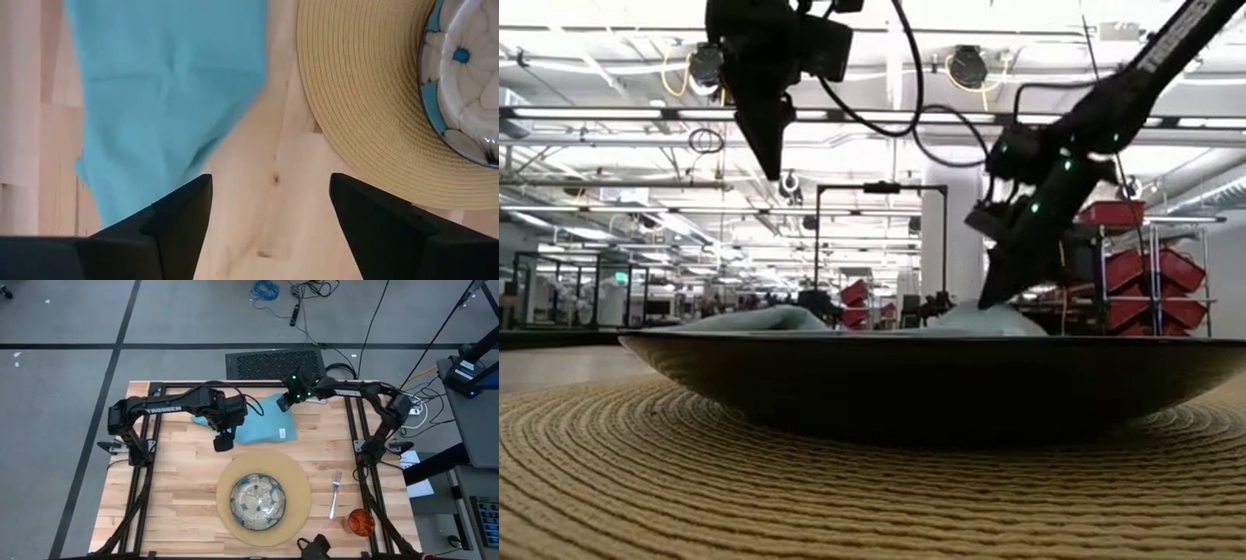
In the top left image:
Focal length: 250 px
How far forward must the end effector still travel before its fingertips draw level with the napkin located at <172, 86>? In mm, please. I'd say 173 millimeters.
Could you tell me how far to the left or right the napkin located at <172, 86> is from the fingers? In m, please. Approximately 0.094 meters to the left.
